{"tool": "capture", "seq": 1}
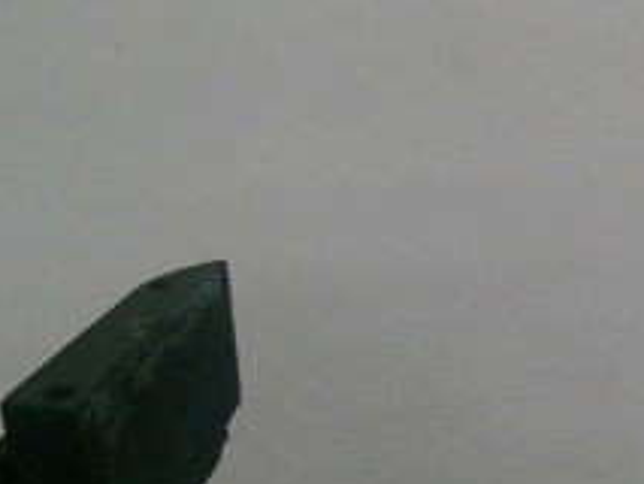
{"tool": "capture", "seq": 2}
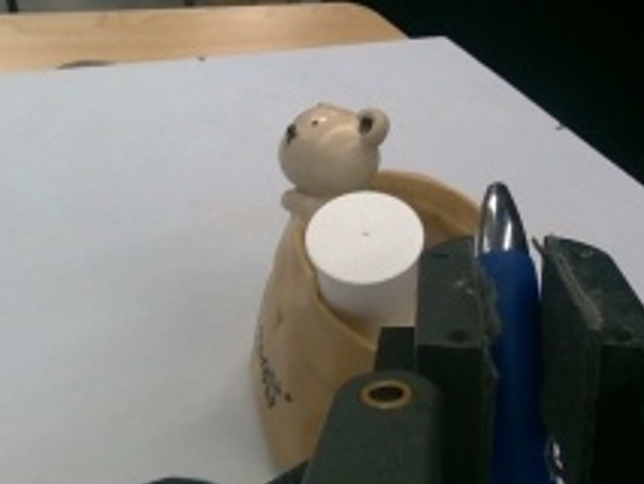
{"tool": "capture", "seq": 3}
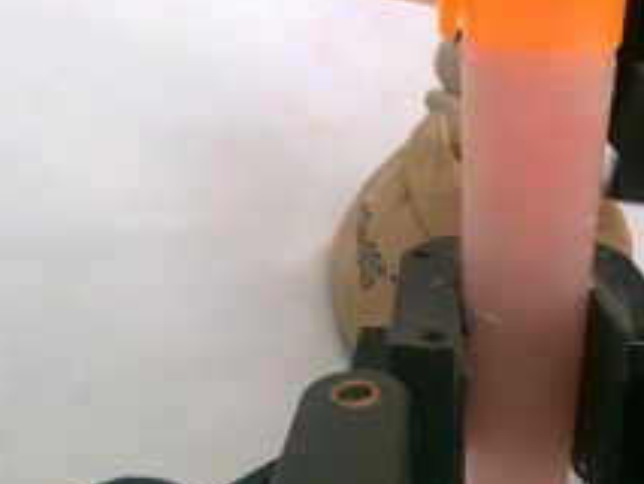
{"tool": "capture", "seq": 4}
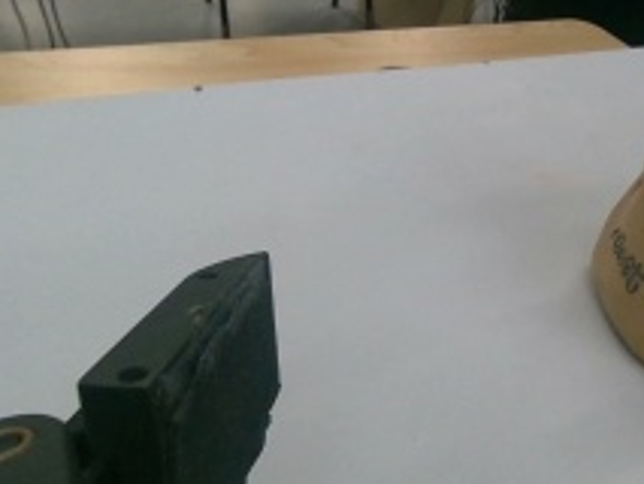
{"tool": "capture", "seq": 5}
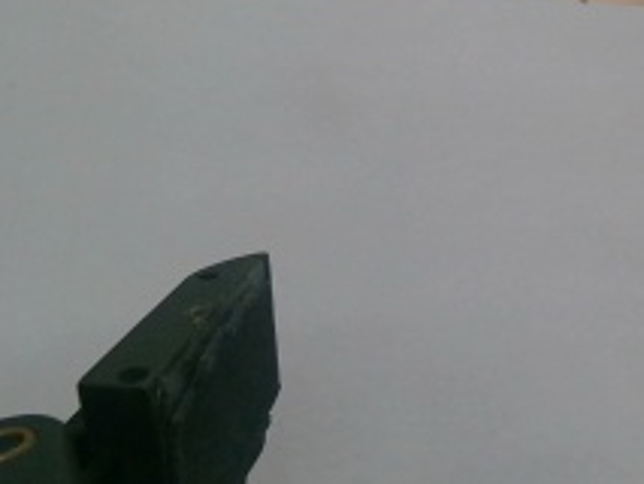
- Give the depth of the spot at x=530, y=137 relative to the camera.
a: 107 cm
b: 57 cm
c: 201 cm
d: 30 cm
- d
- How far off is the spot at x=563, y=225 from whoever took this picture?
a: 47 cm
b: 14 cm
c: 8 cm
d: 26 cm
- d
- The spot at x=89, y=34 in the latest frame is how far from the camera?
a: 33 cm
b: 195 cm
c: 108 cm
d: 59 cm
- a
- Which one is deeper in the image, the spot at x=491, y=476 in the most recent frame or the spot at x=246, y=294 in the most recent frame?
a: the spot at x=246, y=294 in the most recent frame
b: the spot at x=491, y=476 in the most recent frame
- b
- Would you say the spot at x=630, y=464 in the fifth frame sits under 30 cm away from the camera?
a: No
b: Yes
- b
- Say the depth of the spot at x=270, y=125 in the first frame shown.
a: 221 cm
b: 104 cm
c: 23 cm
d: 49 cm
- c
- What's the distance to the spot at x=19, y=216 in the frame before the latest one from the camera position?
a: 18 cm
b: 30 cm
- b
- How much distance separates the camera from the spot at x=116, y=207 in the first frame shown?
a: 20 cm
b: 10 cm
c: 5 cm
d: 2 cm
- a
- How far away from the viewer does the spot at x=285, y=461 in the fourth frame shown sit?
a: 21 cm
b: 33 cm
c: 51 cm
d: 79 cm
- a
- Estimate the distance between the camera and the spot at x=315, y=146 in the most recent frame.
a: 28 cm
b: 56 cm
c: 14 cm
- a
